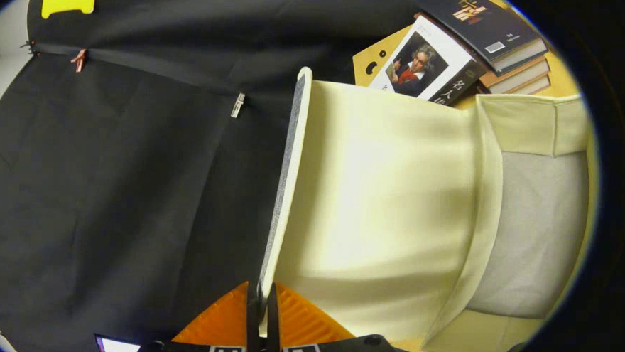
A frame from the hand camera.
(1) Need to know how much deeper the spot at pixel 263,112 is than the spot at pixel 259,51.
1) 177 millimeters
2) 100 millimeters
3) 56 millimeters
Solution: 1) 177 millimeters
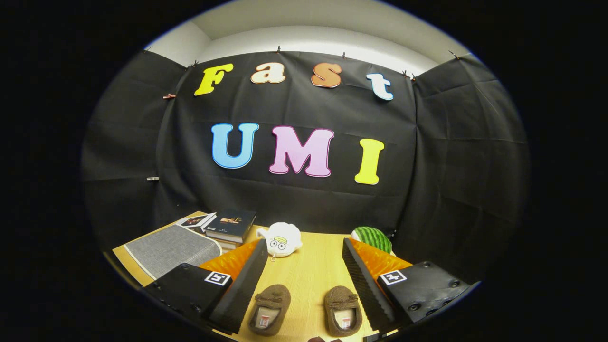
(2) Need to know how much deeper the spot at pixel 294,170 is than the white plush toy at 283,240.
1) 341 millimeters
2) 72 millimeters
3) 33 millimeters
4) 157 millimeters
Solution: 1) 341 millimeters
